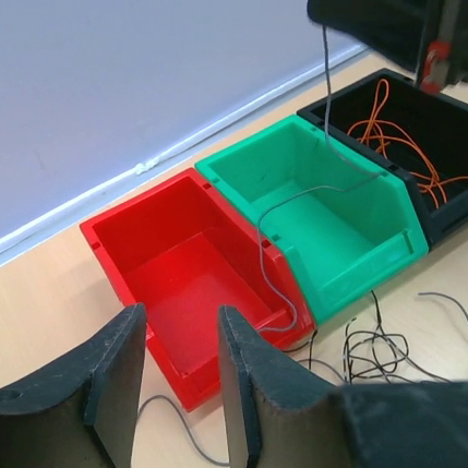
Question: To lose sight of the black bin at x=467, y=140 as quickly as possible by panning, which way should the camera go, left or right?
Answer: left

Question: With columns numbered from the right edge, is the column shift that would bring the green bin at x=343, y=242 to the centre positive or negative?
Answer: positive

Question: To tow the green bin at x=343, y=242 further from the centre of the photo, which side of it should the rope be tied to, right or left?
Answer: right

